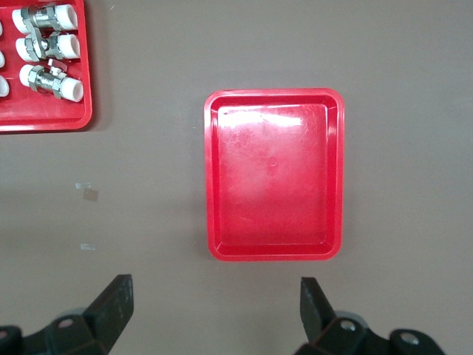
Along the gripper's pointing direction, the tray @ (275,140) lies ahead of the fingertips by 42 cm.
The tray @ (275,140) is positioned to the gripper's right.
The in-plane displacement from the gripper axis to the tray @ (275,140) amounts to 9 cm to the right and 9 cm up.
